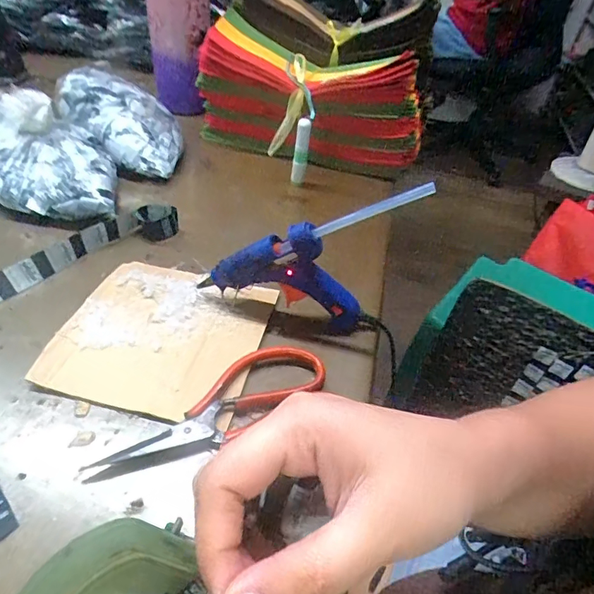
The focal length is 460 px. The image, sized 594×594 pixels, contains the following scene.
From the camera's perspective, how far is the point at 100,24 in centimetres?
82.9

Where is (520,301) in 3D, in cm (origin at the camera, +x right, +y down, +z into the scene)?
(32.8, 0.7, 66.7)

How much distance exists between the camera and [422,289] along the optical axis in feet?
5.439

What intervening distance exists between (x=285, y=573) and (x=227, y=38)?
61.2 cm

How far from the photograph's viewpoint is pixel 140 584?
25.1cm

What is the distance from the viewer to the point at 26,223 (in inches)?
18.95

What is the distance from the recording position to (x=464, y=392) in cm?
79.6

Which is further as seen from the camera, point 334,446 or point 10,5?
point 10,5

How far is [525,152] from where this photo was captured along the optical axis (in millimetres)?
2126

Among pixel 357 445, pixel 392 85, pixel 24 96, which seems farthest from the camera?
pixel 392 85

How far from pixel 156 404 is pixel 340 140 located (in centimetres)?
43.3

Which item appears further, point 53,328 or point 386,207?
point 53,328

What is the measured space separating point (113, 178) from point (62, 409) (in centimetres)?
27.3

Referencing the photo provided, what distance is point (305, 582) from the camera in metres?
0.134

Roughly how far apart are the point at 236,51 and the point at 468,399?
25.81 inches

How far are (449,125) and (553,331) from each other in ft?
4.193

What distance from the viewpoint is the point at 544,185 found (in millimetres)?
1783

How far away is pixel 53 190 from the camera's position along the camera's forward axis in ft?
1.549

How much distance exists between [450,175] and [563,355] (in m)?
1.443

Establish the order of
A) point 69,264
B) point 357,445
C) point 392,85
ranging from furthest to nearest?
point 392,85 > point 69,264 > point 357,445

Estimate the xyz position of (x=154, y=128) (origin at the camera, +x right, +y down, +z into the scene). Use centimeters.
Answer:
(-18.0, -21.1, 57.2)

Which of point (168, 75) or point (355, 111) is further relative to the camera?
point (168, 75)

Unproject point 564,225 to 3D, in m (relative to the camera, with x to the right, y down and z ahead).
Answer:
(0.866, -0.232, 1.473)
